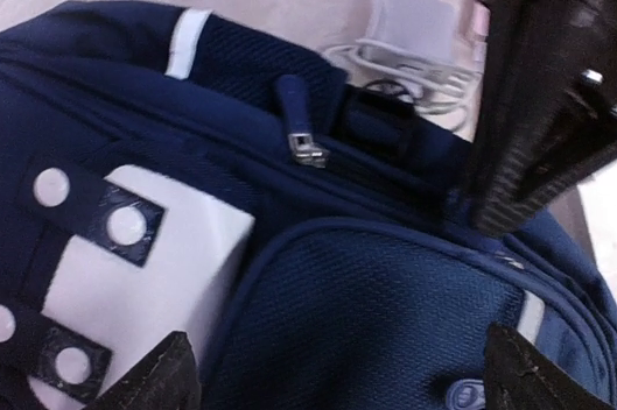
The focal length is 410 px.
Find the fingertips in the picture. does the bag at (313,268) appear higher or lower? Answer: In the picture, the bag at (313,268) appears higher than the fingertips.
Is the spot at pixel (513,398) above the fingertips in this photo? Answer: No.
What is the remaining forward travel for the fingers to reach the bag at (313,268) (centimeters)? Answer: That'd be 4.4 centimeters.
